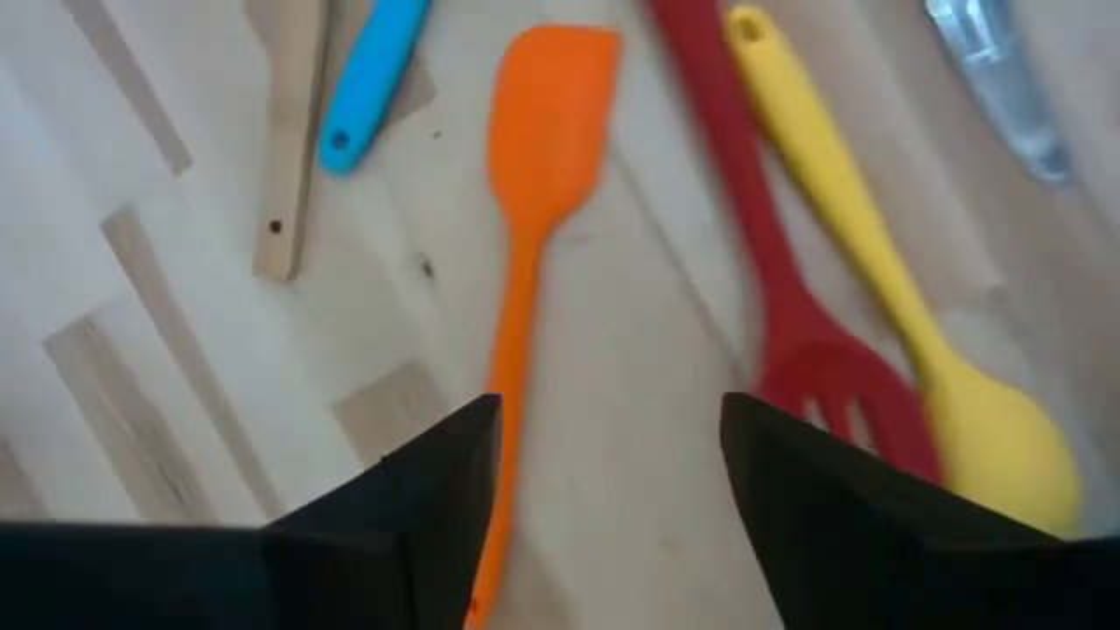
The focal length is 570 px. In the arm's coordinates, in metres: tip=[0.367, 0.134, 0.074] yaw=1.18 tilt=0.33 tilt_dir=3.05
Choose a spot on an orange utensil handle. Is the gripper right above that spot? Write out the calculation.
Orange utensil handle: at (515, 322)
Going straight down, the gripper lands at: (615, 361)
Gap right in the image ≈ -0.034 m
Gap up in the image ≈ 0.013 m
Image right, in the arm's axes = (cos(yaw), sin(yaw)) = (cos(1.18), sin(1.18)) = (0.381, 0.925)
Image up, in the arm's axes = (-sin(yaw), cos(yaw)) = (-0.925, 0.381)
Move = gap right * image right + gap up * image up = -0.034 * (0.381, 0.925) + 0.013 * (-0.925, 0.381) = (-0.025, -0.026) m
Goal = tip + move = (0.367, 0.134) + (-0.025, -0.026) = (0.342, 0.108) m
Distance to move = sqrt((-0.025)^2 + (-0.026)^2) = 0.036 m
Lined up (within 0.02 m)? 0.036 >= 0.02, so no
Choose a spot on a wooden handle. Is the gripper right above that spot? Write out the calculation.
Wooden handle: at (293, 121)
Going straight down, the gripper lands at: (615, 361)
Gap right in the image ≈ -0.113 m
Gap up in the image ≈ 0.083 m
Image right, in the arm's axes = (cos(yaw), sin(yaw)) = (cos(1.18), sin(1.18)) = (0.381, 0.925)
Image up, in the arm's axes = (-sin(yaw), cos(yaw)) = (-0.925, 0.381)
Move = gap right * image right + gap up * image up = -0.113 * (0.381, 0.925) + 0.083 * (-0.925, 0.381) = (-0.120, -0.073) m
Goal = tip + move = (0.367, 0.134) + (-0.120, -0.073) = (0.247, 0.061) m
Distance to move = sqrt((-0.120)^2 + (-0.073)^2) = 0.140 m
Lined up (within 0.02 m)? 0.140 >= 0.02, so no
